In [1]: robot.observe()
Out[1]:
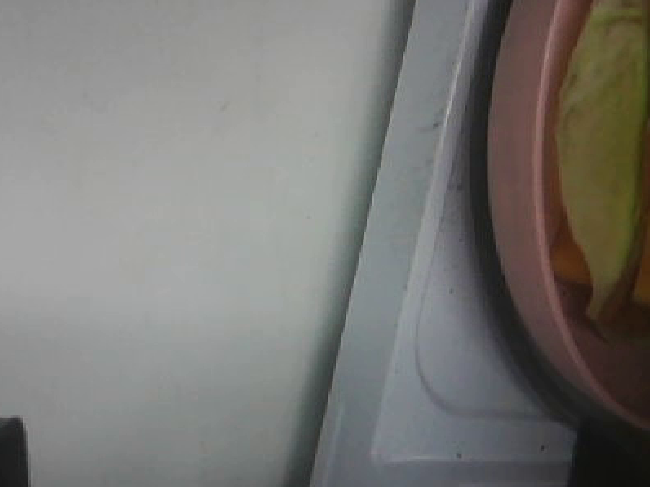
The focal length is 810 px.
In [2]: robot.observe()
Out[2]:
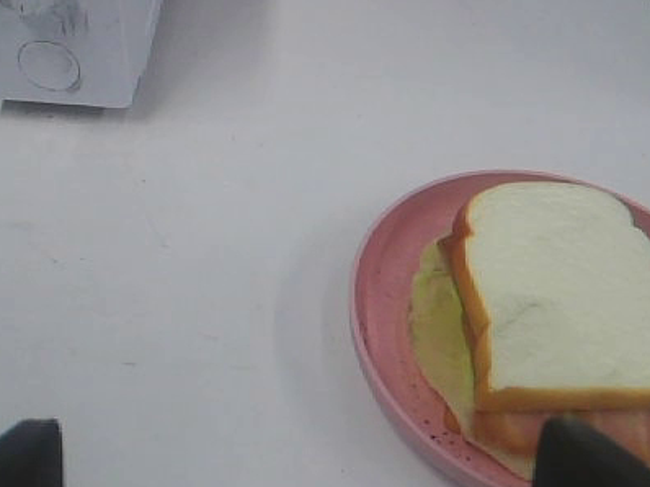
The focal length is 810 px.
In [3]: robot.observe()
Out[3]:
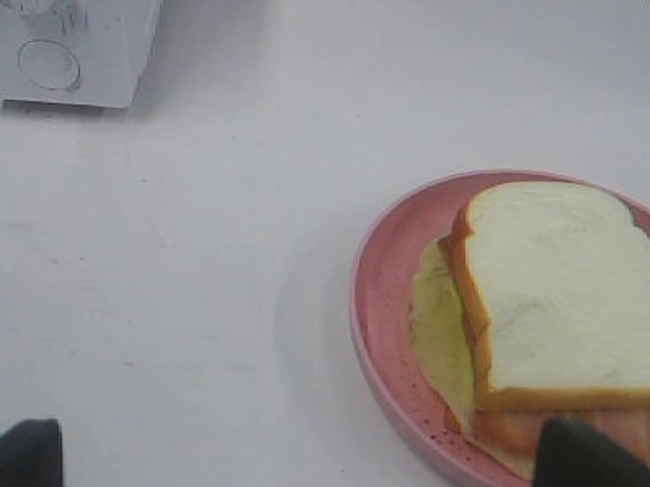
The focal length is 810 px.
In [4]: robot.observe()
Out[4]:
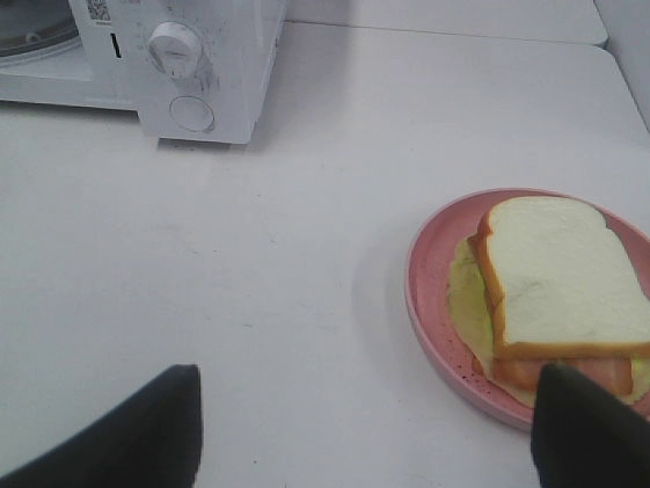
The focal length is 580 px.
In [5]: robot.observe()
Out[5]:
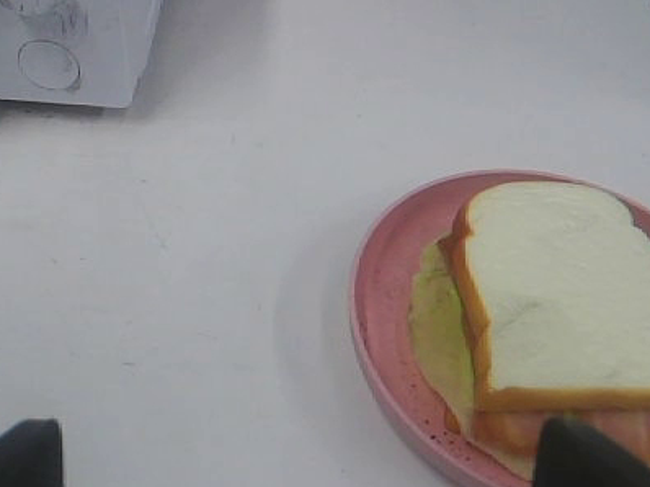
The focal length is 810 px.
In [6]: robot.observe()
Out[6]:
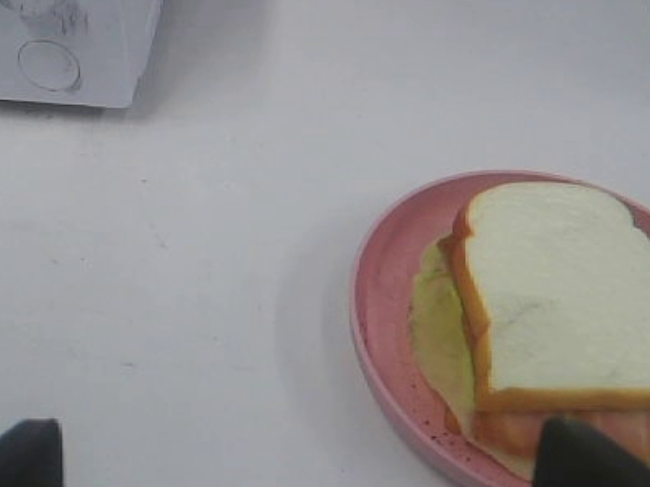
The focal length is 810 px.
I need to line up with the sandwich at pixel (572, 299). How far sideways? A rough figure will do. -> right 136 millimetres
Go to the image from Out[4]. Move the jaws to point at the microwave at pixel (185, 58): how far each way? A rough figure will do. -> left 129 millimetres, up 55 millimetres
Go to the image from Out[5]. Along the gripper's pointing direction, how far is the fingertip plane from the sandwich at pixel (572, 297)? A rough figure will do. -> 260 millimetres
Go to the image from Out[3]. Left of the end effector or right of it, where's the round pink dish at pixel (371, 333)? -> right
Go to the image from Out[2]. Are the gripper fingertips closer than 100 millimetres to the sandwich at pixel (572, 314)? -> no
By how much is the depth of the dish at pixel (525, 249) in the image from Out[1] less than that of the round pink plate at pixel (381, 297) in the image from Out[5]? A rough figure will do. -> 191 millimetres
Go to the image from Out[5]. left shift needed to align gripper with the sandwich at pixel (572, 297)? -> no
